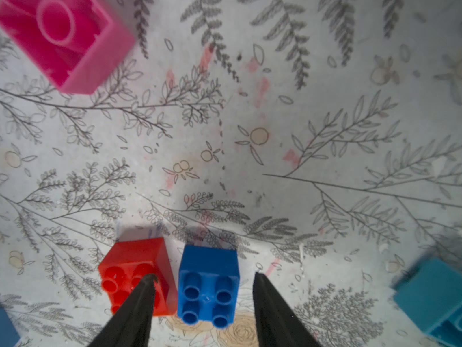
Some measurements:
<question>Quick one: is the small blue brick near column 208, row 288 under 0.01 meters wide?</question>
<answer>No.</answer>
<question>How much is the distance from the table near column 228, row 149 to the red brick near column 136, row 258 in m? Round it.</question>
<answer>Straight line: 0.07 meters.</answer>
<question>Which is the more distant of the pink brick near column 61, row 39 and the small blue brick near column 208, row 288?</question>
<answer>The small blue brick, I'd say.</answer>
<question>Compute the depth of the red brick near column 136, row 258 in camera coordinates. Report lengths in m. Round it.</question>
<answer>Roughly 0.10 meters.</answer>
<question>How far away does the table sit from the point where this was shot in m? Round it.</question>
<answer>Maybe 0.10 meters.</answer>
